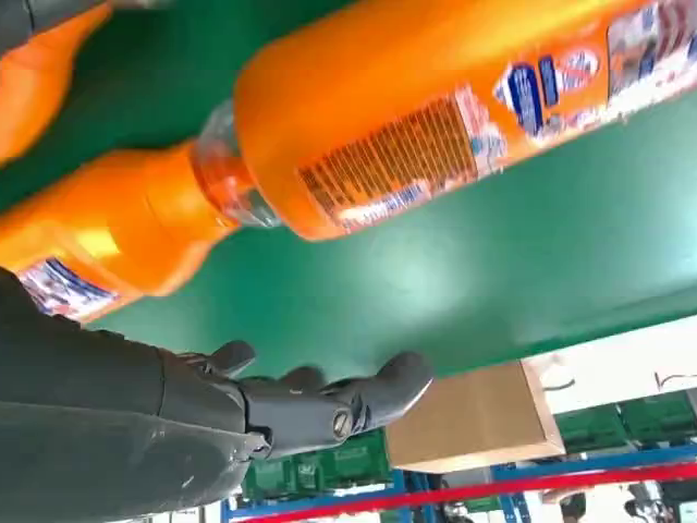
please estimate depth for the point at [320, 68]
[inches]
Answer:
Approximately 6.7 in.
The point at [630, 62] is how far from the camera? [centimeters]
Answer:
Close to 16.7 cm.
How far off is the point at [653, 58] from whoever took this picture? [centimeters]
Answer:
It's about 16.7 cm away.
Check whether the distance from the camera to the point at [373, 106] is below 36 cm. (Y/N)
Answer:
Y.
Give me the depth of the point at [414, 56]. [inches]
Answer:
Its depth is about 6.4 in.
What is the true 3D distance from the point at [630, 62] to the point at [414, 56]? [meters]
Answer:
About 0.073 m, straight-line.
